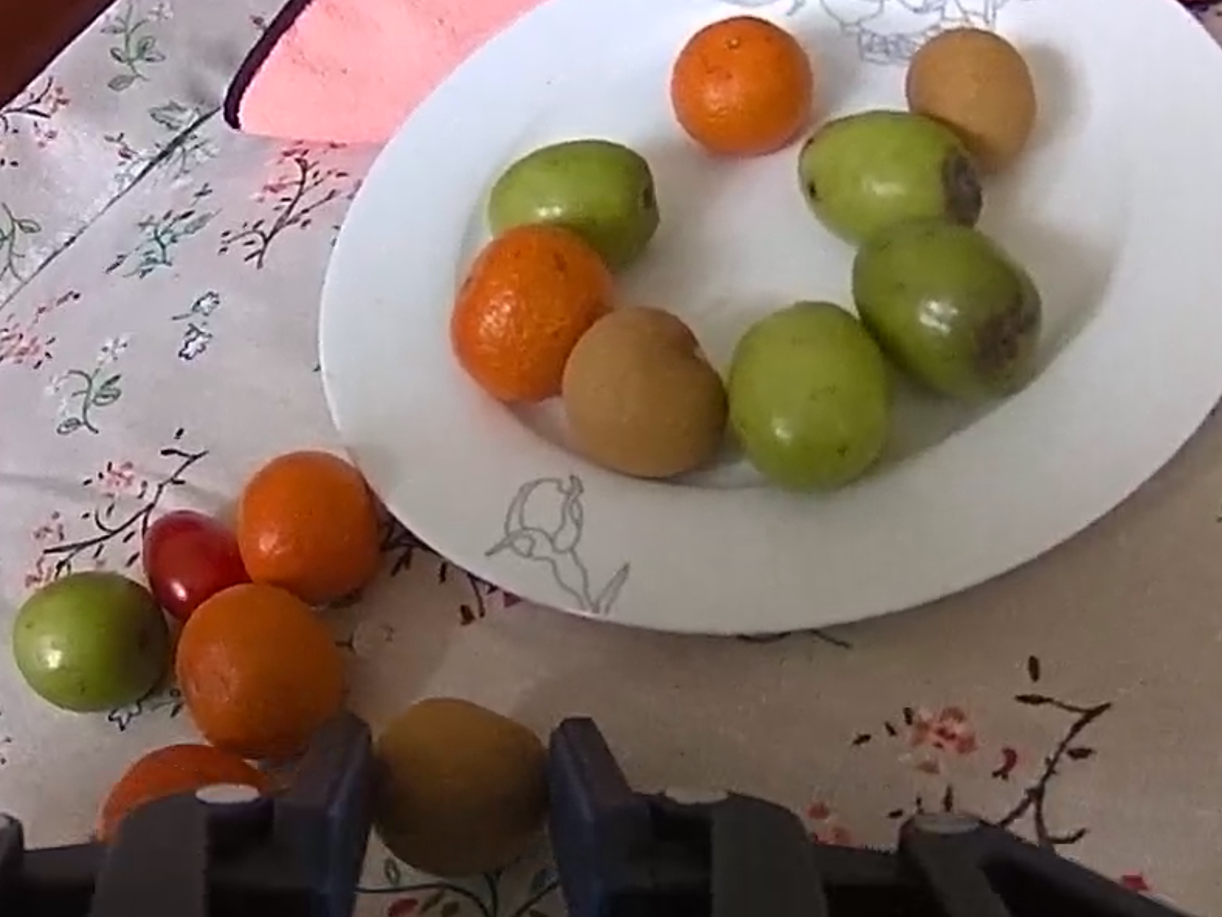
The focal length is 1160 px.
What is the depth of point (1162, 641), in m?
0.15
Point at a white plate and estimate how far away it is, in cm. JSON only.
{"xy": [1168, 424], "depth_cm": 15.7}
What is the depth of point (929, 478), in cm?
17.7
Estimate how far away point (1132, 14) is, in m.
0.21
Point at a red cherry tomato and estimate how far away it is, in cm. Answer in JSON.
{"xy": [191, 559], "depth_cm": 23.4}
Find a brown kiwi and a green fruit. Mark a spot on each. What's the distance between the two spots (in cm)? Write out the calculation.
Brown kiwi: at (458, 784), depth ≈ 13.4 cm
Green fruit: at (90, 641), depth ≈ 22.3 cm
Difference in the image plane ≈ 7.3 cm
Depth difference = 22.3 − 13.4 = 8.9 cm
Straight-line distance = √(difference in the image plane² + depth difference²) = √(7.3² + 8.9²) = 11.5 cm
